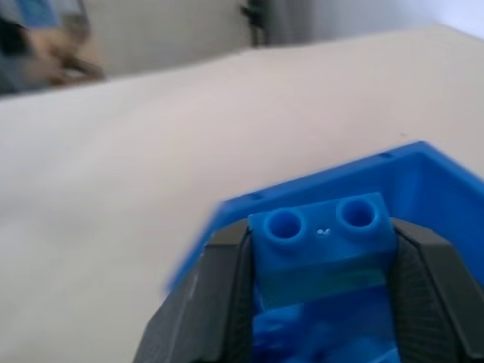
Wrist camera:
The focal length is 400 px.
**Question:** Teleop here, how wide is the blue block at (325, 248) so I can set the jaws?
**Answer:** A grasp on the blue block at (325, 248) requires a jaw opening of about 0.9 inches.

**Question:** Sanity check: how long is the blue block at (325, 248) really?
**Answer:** Taking its longest dimension, the blue block at (325, 248) measures about 1.2 inches.

